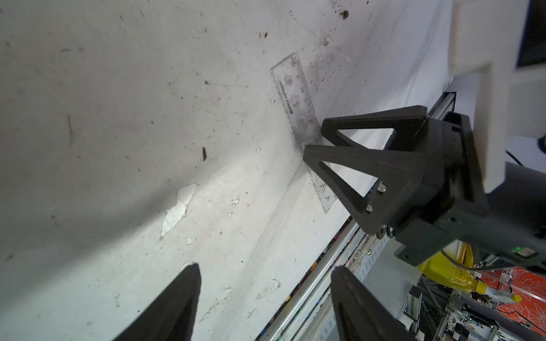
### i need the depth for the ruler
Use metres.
approximately 0.153 meters

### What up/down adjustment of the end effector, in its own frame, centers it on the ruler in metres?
0.083 meters up

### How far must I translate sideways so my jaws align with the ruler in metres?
0.015 meters to the right

